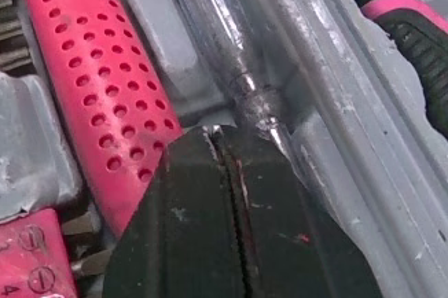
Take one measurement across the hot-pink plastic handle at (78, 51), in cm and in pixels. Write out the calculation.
Actual size ≈ 2.0 cm
Opposite edges: (46, 65), (135, 29)
Size in the image = √((135 - 46)² + (65 - 29)²) = 96 px
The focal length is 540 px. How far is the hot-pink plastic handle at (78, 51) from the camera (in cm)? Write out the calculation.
Depth = focal length · actual size / size in the image = 540 · 2.0 / 96 = 11.2 cm
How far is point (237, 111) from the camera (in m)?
0.12
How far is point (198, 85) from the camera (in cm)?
11.7
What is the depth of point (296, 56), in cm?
11.5
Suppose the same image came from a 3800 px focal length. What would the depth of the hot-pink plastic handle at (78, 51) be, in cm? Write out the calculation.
Depth = focal length · actual size / size in the image = 3800 · 2.0 / 96 = 79.2 cm
